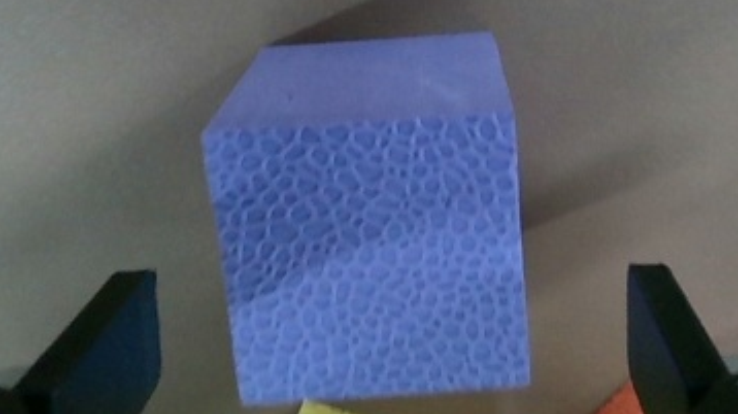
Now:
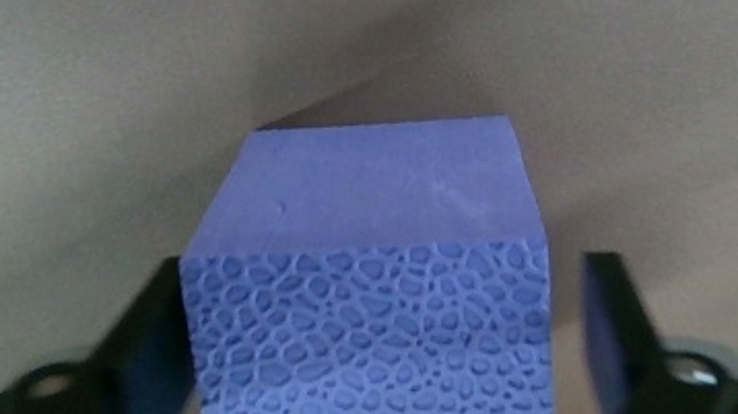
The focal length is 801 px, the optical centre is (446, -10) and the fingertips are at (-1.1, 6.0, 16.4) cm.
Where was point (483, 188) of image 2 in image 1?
[464, 82]
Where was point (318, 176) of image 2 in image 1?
[321, 75]
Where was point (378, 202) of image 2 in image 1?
[372, 92]
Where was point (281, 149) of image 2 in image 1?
[289, 58]
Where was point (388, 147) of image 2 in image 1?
[383, 55]
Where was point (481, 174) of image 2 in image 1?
[463, 72]
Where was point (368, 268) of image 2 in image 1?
[362, 139]
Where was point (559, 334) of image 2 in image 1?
[541, 231]
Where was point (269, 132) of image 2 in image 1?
[278, 47]
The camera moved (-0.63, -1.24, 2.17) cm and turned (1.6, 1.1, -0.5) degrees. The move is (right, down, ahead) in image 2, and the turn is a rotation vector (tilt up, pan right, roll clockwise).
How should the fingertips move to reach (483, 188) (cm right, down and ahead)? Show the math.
Same point in image 1: (464, 82)
Lens distortion: small
Corrected for the turn = (464, 82) rotated by (-1.6, -1.1, 0.5) degrees = (448, 105)
Parallax in y = 105 − 188 = -83 px
Pixels from centre = 105 − (-10) = 115 px
Depth = (focal length × move down − pixels from centre × move ahead) / parallax = (801 × (-1.24) − 115 × 2.17) / (-83) = (-993.24 − 249.55) / (-83) = -1242.79 / (-83) = 15.0 cm
Right of the camera = (x − centre x) × depth / focal length = (483 − 446) × 15.0 / 801 = 0.7 cm
Down from the camera = (y − centre y) × depth / focal length = (188 − (-10)) × 15.0 / 801 = 3.7 cm
From the fingertips = (right, down, depth) − fingertips = (0.7, 3.7, 15.0) − (-1.1, 6.0, 16.4) = (1.8, -2.3, -1.4) cm
Between the fingers? no
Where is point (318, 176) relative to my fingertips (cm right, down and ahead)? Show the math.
Same point in image 1: (321, 75)
Lens distortion: small
Corrected for the turn = (321, 75) rotated by (-1.6, -1.1, 0.5) degrees = (304, 97)
Parallax in y = 97 − 176 = -79 px
Pixels from centre = 97 − (-10) = 107 px
Depth = (focal length × move down − pixels from centre × move ahead) / parallax = (801 × (-1.24) − 107 × 2.17) / (-79) = (-993.24 − 232.19) / (-79) = -1225.43 / (-79) = 15.5 cm
Right of the camera = (x − centre x) × depth / focal length = (318 − 446) × 15.5 / 801 = -2.5 cm
Down from the camera = (y − centre y) × depth / focal length = (176 − (-10)) × 15.5 / 801 = 3.6 cm
From the fingertips = (right, down, depth) − fingertips = (-2.5, 3.6, 15.5) − (-1.1, 6.0, 16.4) = (-1.4, -2.4, -0.9) cm
Between the fingers? no
